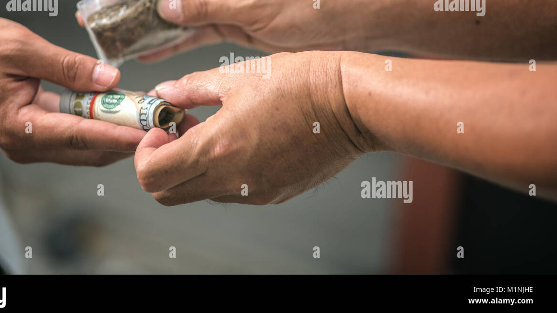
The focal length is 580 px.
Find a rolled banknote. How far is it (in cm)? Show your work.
Position in the image: (122, 108)
Edge pixels: (60, 100), (183, 116)
Size in pixels = sqrt((183 - 60)^2 + (116 - 100)^2) = 124 px
True size: about 6.3 cm
Depth = focal length * true size / size in pixels = 580 * 6.3 / 124 = 29.5 cm
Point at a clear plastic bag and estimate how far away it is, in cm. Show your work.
Position in the image: (130, 22)
Edge pixels: (85, 27), (189, 28)
Size in pixels = sqrt((189 - 85)^2 + (28 - 27)^2) = 104 px
True size: about 6.2 cm
Depth = focal length * true size / size in pixels = 580 * 6.2 / 104 = 34.6 cm
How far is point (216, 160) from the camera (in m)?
0.26
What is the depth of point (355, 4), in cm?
34.5
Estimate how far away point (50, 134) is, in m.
0.29
